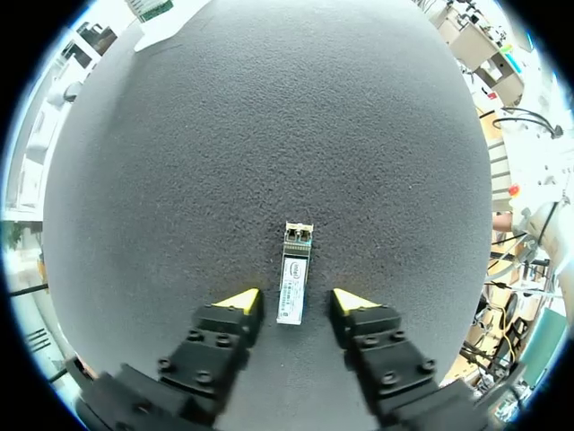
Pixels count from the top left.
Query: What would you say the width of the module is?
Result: 13 millimetres.
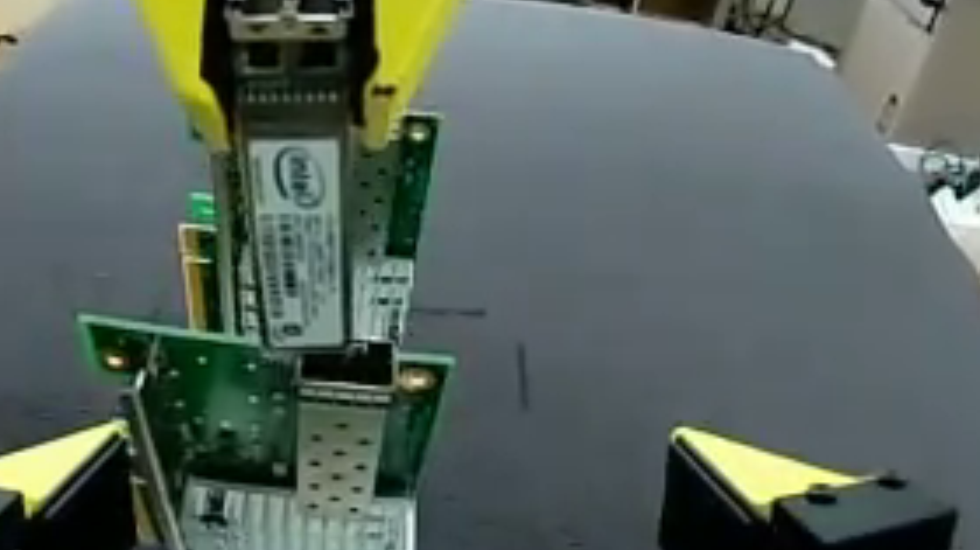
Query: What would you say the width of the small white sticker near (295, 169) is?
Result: 13 millimetres.
